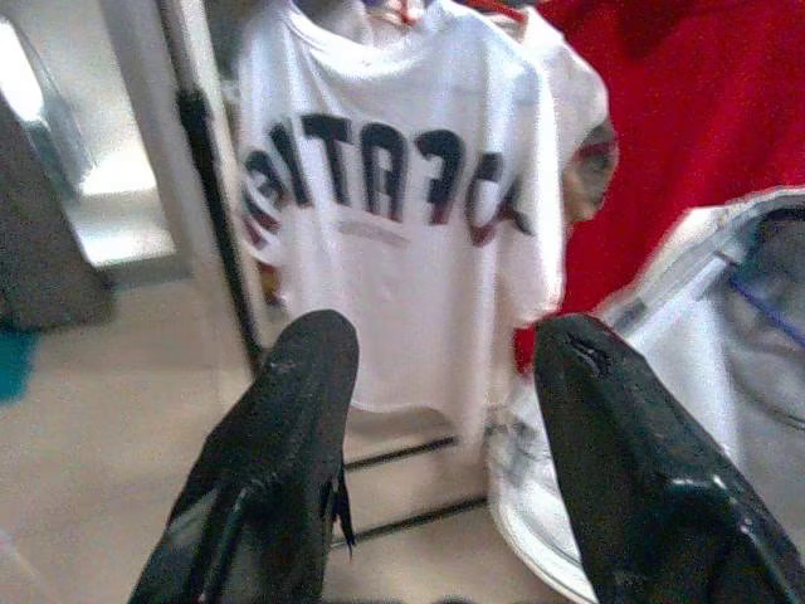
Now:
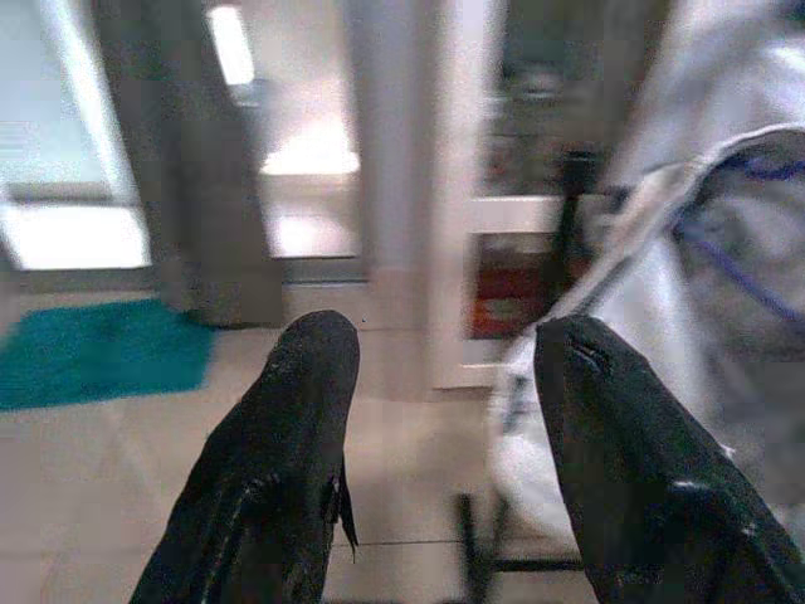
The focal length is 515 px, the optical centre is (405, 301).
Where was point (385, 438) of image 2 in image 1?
[214, 403]
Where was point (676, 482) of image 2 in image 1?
on the gripper
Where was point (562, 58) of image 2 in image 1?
hidden
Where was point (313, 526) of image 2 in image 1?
on the gripper
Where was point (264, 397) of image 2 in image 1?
on the gripper
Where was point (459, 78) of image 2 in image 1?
[207, 71]
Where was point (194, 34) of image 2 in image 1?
out of view
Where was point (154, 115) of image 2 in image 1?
out of view
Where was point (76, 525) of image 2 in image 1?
out of view
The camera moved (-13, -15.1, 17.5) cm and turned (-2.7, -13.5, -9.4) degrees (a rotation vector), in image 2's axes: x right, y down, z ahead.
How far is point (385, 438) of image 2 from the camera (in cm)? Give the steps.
Match in image 1: (214, 403)
Lens distortion: small
Without the rotation = (214, 403) rotated by (2.7, 13.5, 9.4) degrees = (333, 352)
Parallax in y = 352 - 438 = -86 px
Pixels from centre = 352 - 301 = 51 px
Depth = (focal length × move down - pixels from centre × move ahead) / parallax = (515 × (-15.1) - 51 × 17.5) / (-86) = (-7776.5 - 892.5) / (-86) = -8669 / (-86) = 100.8 cm
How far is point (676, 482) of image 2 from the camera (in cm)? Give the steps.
Match in image 1: it moves with the camera, so can't triangulate
Depth by eye ≈ 5.9 cm
